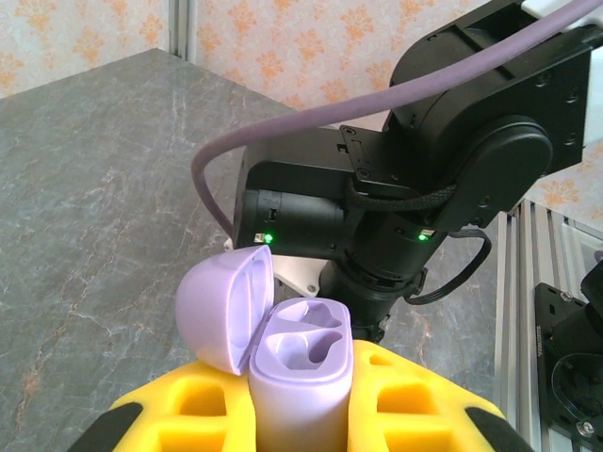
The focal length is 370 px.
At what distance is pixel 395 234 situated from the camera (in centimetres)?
20.1

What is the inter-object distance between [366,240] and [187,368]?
15.6 cm

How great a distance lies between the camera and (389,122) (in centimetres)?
21.6

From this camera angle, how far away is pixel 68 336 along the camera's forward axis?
0.306 metres

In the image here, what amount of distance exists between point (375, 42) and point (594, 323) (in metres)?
0.500

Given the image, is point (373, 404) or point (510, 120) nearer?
point (373, 404)

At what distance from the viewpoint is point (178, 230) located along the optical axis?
0.414 metres

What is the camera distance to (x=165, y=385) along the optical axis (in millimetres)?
67

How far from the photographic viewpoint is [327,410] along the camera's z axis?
66 millimetres

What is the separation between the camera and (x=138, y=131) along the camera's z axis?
20.64 inches

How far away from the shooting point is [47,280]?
1.103ft

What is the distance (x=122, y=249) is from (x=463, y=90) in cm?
34.7

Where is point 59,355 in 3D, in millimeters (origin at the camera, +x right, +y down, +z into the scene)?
(-190, 103, 294)

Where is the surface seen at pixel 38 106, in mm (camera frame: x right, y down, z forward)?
(-358, -166, 508)

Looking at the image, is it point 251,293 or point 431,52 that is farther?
point 431,52

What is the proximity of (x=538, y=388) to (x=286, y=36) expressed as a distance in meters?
0.649

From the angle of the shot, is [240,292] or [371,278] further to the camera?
[371,278]

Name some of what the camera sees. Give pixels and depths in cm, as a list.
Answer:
- lilac charging case [300, 363]: 7.6 cm
